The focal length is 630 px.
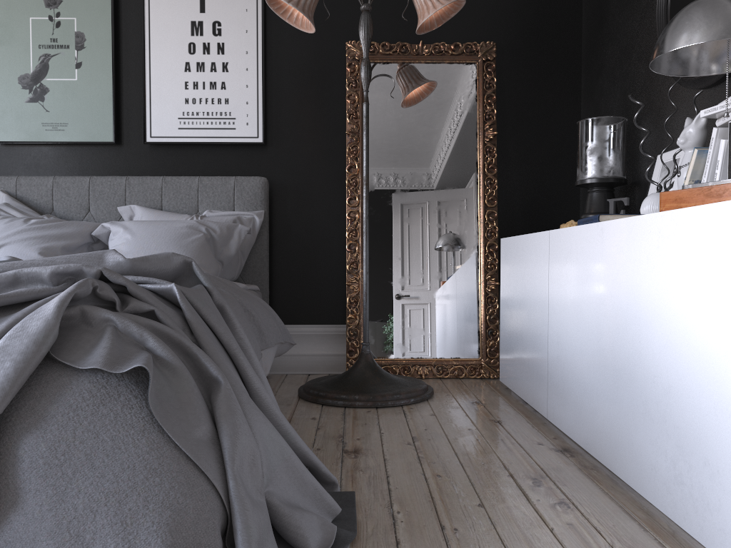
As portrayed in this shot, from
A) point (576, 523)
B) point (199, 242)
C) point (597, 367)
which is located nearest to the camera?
point (576, 523)

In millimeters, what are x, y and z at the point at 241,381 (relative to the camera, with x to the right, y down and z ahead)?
(-364, 279, 1860)

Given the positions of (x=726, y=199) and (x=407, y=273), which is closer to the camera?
(x=726, y=199)

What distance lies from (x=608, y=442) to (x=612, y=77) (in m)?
2.43

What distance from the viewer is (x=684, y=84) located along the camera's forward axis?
111 inches

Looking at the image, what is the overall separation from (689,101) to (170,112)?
3029 millimetres

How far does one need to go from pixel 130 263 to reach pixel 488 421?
5.91 feet

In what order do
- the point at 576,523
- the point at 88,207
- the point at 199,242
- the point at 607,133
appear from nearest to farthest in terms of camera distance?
the point at 576,523, the point at 607,133, the point at 199,242, the point at 88,207

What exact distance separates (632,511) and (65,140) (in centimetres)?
390

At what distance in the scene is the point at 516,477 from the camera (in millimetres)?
2190

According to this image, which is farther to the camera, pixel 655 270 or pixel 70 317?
pixel 655 270

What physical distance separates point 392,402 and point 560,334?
3.24 ft

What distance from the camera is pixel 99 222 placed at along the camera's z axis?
402 centimetres

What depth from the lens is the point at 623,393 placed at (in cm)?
202

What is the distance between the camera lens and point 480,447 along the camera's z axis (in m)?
2.54

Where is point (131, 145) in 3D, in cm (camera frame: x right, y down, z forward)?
(-154, -93, 418)

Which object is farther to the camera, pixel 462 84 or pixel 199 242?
pixel 462 84

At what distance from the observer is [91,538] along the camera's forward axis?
129 cm

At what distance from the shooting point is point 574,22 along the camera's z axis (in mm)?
4200

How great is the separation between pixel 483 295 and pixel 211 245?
1.72m

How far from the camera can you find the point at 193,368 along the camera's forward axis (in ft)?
5.49

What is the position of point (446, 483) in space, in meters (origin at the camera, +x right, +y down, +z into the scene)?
(0.27, 0.66, 2.13)

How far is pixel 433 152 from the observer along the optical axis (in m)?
4.13
